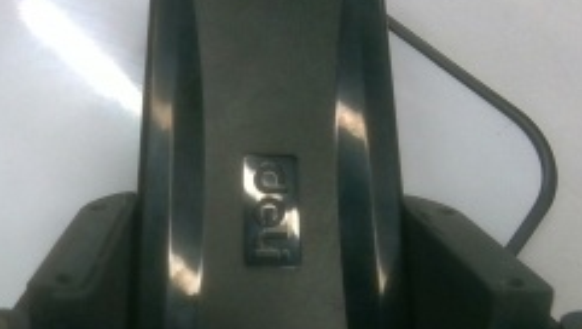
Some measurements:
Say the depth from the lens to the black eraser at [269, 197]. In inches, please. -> 3.4 in
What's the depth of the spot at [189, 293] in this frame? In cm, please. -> 8.0 cm
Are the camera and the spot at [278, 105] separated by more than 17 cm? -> no
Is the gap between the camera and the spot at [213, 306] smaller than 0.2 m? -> yes
